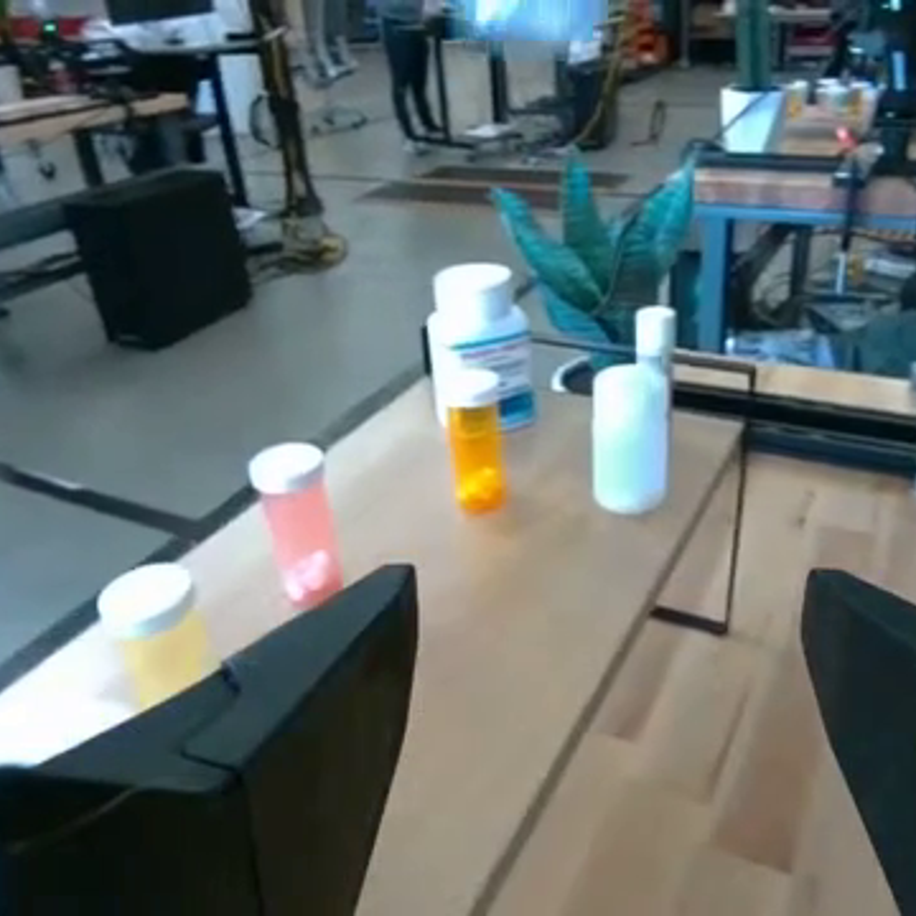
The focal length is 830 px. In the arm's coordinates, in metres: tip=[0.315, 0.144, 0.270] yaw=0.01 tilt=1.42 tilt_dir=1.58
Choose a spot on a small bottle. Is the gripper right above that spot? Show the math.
Small bottle: pixel (288, 466)
Spot straight below the gripper: below the picture
Error right in the picture ≈ -0.112 m
Error up in the picture ≈ 0.184 m
Picture right, in the arm's axes = (cos(yaw), sin(yaw)) = (cos(0.01), sin(0.01)) = (1.000, 0.010)
Picture up, in the arm's axes = (-sin(yaw), cos(yaw)) = (-0.010, 1.000)
Move = error right × picture right + error up × picture up = -0.112 × (1.000, 0.010) + 0.184 × (-0.010, 1.000) = (-0.114, 0.183) m
Goal = tip + move = (0.315, 0.144) + (-0.114, 0.183) = (0.201, 0.327) m
Distance to move = √((-0.114)² + 0.183²) = 0.216 m
Lined up (within 0.02 m)? 0.216 ≥ 0.02, so no
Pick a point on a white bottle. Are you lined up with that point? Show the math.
White bottle: pixel (477, 321)
Spot straight below the gripper: below the picture
Error right in the picture ≈ -0.051 m
Error up in the picture ≈ 0.316 m
Picture right, in the arm's axes = (cos(yaw), sin(yaw)) = (cos(0.01), sin(0.01)) = (1.000, 0.010)
Picture up, in the arm's axes = (-sin(yaw), cos(yaw)) = (-0.010, 1.000)
Move = error right × picture right + error up × picture up = -0.051 × (1.000, 0.010) + 0.316 × (-0.010, 1.000) = (-0.054, 0.315) m
Goal = tip + move = (0.315, 0.144) + (-0.054, 0.315) = (0.261, 0.459) m
Distance to move = √((-0.054)² + 0.315²) = 0.320 m
Lined up (within 0.02 m)? 0.320 ≥ 0.02, so no
